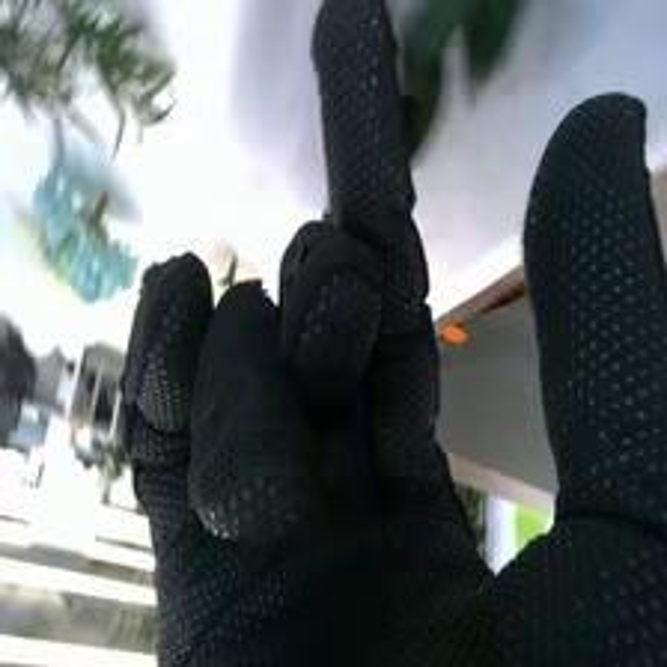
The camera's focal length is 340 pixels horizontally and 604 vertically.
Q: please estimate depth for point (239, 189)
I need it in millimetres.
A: 157 mm.
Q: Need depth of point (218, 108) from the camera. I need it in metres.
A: 0.128 m.
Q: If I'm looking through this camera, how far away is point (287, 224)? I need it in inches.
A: 6.7 in.
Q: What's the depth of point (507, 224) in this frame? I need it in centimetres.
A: 14.6 cm.
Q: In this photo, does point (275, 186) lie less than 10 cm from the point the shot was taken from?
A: No.
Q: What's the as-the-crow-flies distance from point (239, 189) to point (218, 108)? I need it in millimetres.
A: 31 mm.
